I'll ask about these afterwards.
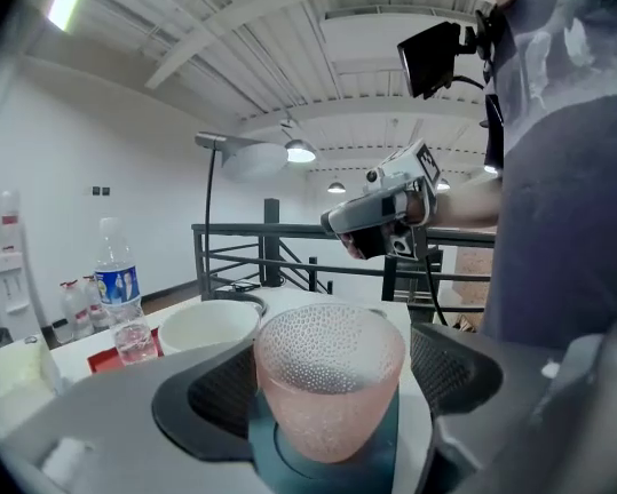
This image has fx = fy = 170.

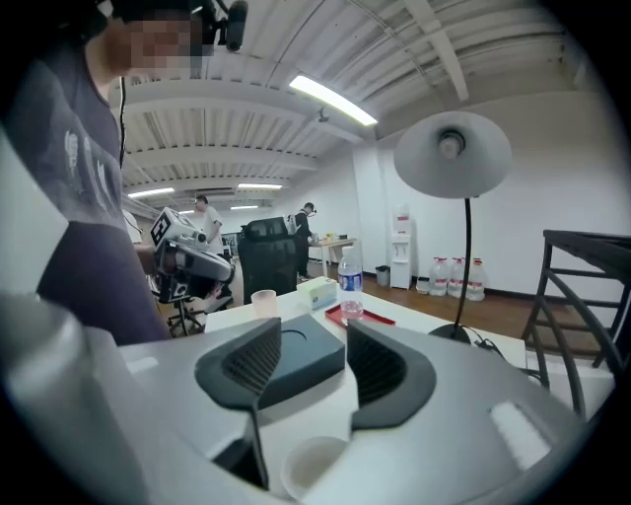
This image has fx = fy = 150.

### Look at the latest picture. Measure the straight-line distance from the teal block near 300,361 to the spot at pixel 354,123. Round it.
Roughly 3.3 meters.

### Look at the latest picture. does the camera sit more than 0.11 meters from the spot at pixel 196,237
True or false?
True

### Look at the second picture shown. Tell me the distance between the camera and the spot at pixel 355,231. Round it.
Roughly 3.1 meters.

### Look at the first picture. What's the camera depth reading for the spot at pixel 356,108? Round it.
Roughly 2.0 meters.

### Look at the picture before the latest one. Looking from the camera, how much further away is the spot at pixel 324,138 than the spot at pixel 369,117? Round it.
Around 1.4 meters, I think.

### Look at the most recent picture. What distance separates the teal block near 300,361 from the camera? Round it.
I'd estimate 0.2 meters.

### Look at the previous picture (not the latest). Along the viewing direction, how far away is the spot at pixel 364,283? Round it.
About 3.9 meters from the camera.

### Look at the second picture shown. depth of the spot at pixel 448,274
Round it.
1.6 meters.

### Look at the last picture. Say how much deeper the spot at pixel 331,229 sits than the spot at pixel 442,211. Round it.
That's about 1.9 meters.

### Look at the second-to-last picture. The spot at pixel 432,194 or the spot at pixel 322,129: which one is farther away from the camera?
I'd go with the spot at pixel 322,129.

